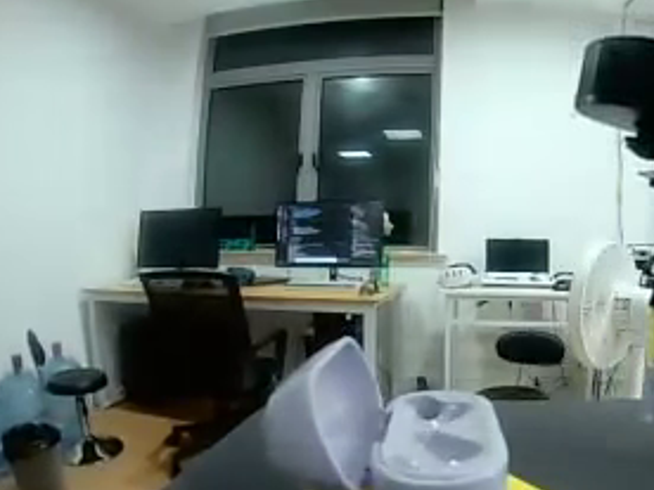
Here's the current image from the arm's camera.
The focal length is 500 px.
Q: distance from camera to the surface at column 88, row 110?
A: It's about 255.3 cm away.
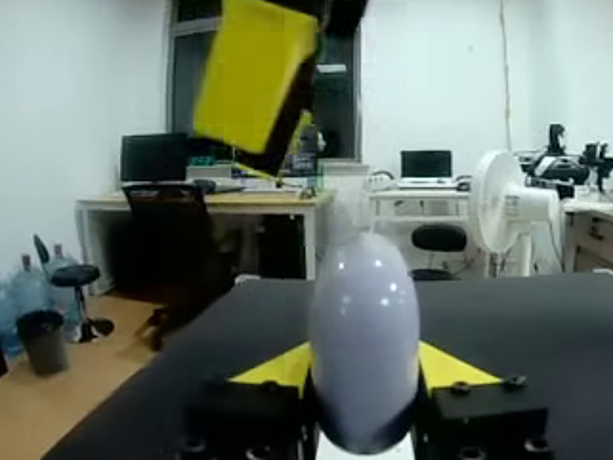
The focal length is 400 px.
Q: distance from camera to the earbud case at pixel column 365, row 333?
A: It's about 8.3 cm away.
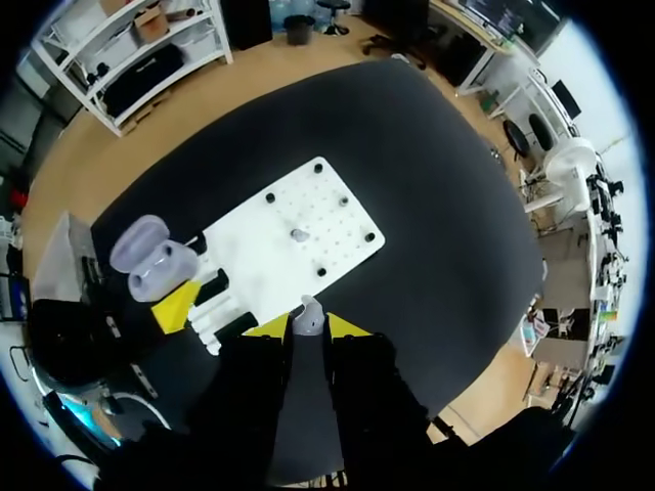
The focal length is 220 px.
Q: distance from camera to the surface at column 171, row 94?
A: It's about 119.2 cm away.
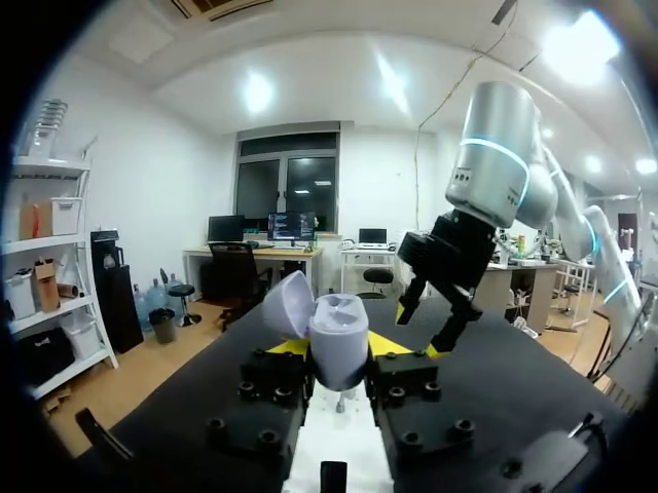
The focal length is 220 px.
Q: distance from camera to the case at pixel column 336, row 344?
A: It's about 7.9 cm away.
